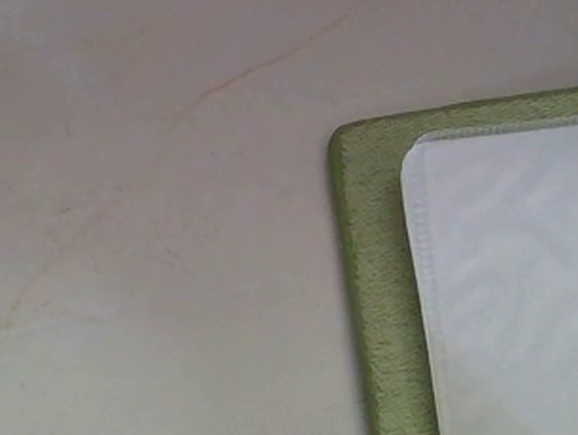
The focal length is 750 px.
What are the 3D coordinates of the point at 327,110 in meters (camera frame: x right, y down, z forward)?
(0.005, -0.015, 0.108)

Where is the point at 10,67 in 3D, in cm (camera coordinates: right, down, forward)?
(-3.9, -2.1, 10.2)

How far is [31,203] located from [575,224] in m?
0.077

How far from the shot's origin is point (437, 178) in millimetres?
108

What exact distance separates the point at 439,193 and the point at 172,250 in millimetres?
39

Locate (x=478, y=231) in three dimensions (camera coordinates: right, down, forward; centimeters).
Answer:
(2.7, 0.2, 10.7)

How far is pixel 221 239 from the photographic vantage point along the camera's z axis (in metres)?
0.103

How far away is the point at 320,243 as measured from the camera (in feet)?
0.343

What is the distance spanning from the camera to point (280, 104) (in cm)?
10.7

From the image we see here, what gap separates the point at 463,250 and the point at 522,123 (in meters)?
0.021

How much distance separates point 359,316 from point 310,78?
0.114 feet

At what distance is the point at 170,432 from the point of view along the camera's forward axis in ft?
0.322

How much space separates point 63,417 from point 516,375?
6.3 centimetres

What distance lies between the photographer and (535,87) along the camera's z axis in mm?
112

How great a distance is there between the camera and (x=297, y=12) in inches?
4.30

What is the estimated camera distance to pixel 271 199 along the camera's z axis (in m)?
0.105

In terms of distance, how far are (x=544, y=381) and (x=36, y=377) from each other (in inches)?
2.76

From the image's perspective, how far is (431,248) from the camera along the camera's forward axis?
0.348 ft
